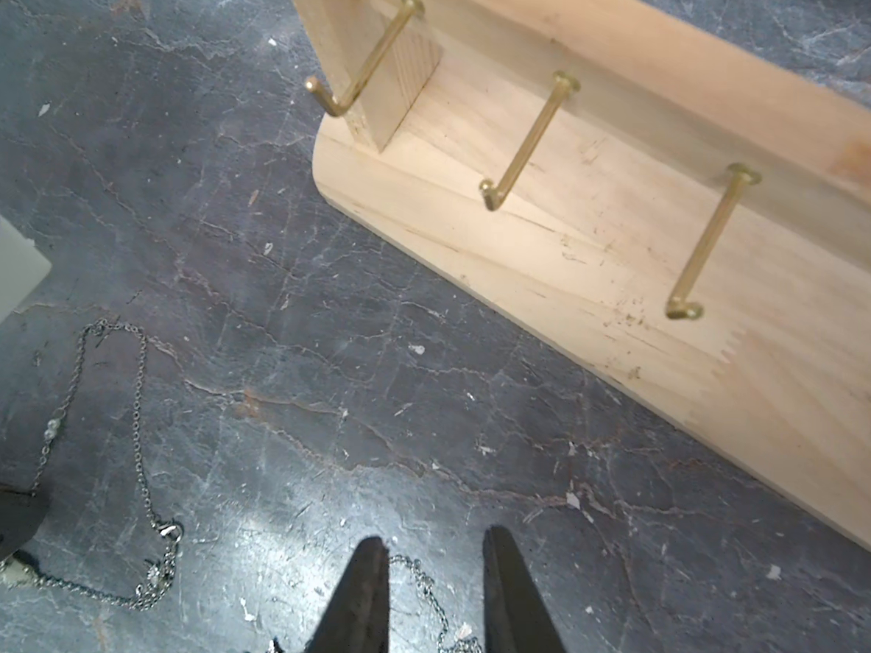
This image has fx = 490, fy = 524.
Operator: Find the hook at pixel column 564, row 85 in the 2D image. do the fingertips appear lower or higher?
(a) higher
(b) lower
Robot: (b) lower
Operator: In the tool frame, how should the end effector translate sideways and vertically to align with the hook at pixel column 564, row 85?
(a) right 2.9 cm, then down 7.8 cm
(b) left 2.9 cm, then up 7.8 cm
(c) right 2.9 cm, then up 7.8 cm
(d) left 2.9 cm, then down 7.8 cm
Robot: (c) right 2.9 cm, then up 7.8 cm
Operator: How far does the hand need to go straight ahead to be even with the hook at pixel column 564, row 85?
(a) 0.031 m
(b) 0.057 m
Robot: (b) 0.057 m
